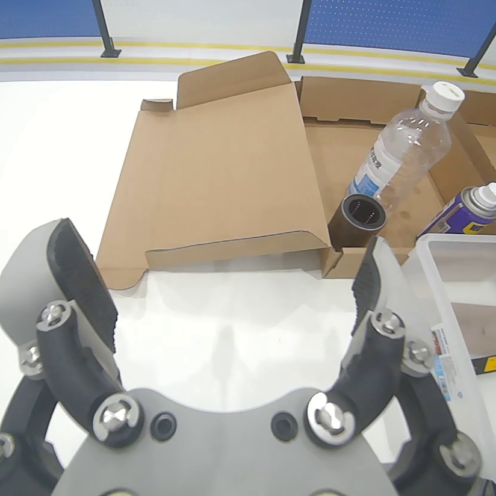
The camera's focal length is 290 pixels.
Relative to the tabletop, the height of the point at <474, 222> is 8.2 centimeters.
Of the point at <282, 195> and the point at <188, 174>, the point at <188, 174> is lower.
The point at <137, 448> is 24.8 centimeters above the tabletop.
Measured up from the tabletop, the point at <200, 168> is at 2.8 centimeters.
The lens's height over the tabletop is 32.0 centimeters.
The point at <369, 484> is 25.2 centimeters above the tabletop.
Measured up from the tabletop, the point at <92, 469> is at 25.0 centimeters.
